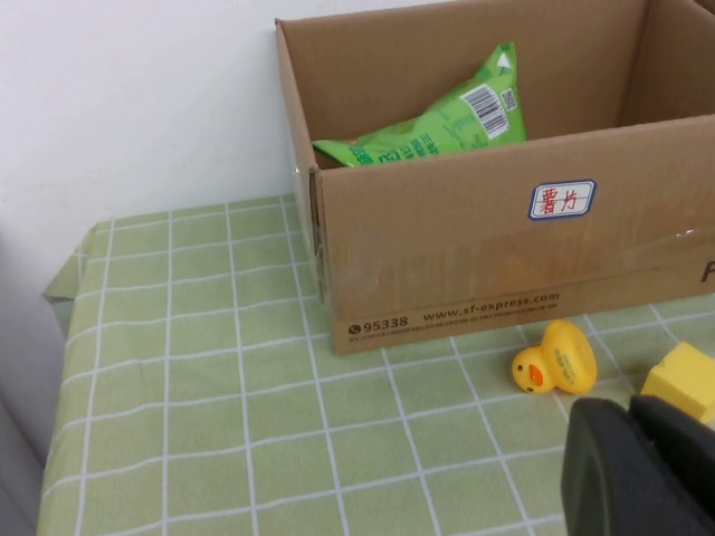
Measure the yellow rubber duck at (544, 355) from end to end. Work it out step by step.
True span ≈ 4.8 cm
Opposite edges: (516, 355), (595, 357)
Span in the image = √((595 - 516)² + (357 - 355)²) = 79 px
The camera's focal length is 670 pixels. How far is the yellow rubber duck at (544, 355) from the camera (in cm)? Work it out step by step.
Distance = focal length · true span / span in the image = 670 · 4.8 / 79 = 40.7 cm
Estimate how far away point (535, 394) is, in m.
0.44
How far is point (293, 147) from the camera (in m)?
0.48
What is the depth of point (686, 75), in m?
0.50
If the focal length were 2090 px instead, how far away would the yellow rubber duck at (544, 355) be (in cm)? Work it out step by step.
Distance = focal length · true span / span in the image = 2090 · 4.8 / 79 = 127.0 cm
